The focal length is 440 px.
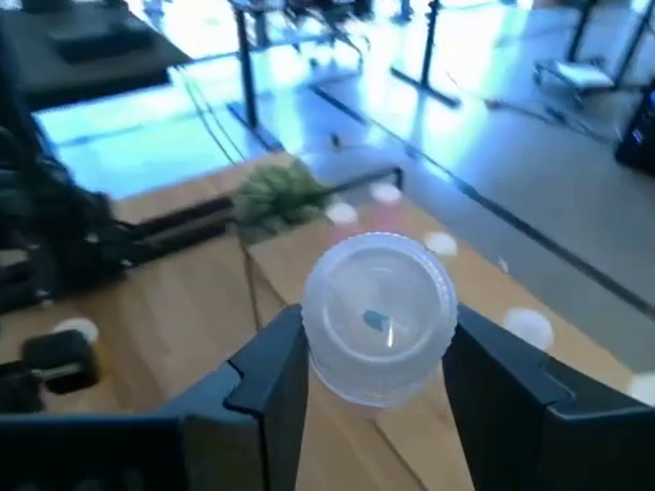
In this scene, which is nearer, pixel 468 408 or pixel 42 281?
pixel 468 408

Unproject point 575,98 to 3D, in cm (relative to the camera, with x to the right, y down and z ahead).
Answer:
(176.8, -104.7, 310.1)

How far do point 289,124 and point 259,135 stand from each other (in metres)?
0.226

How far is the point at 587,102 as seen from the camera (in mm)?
3072

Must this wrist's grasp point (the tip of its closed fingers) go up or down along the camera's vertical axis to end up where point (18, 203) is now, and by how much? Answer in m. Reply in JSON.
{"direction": "up", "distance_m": 0.055}

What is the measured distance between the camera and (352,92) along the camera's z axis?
317.8cm

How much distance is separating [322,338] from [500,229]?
2102mm

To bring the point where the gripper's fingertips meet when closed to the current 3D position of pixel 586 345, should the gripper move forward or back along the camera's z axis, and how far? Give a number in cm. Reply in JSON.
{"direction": "forward", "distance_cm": 25.4}

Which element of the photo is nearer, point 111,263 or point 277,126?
point 111,263

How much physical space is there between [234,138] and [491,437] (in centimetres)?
272.8

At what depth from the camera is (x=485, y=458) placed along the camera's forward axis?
7.7cm

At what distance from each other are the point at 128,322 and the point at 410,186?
1.909 m

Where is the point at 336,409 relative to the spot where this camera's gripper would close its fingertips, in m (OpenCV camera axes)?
(-0.002, 0.159, 0.367)

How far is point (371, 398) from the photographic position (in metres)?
0.095

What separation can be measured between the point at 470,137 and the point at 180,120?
183.2 cm

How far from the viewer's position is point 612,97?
10.224ft

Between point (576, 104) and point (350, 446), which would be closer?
point (350, 446)

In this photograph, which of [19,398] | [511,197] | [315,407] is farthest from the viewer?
[511,197]

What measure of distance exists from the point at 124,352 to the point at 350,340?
516 mm

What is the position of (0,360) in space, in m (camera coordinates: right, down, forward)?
(-0.385, 0.136, 0.520)

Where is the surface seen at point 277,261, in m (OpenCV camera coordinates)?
(-0.049, 0.016, 0.439)

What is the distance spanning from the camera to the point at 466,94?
3.162m

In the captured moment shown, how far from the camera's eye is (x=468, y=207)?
7.085 feet

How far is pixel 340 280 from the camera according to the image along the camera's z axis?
93mm

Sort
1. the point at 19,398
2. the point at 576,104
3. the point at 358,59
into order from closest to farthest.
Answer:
1. the point at 19,398
2. the point at 576,104
3. the point at 358,59

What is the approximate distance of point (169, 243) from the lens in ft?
2.169

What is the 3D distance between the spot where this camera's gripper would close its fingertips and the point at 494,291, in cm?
33.4
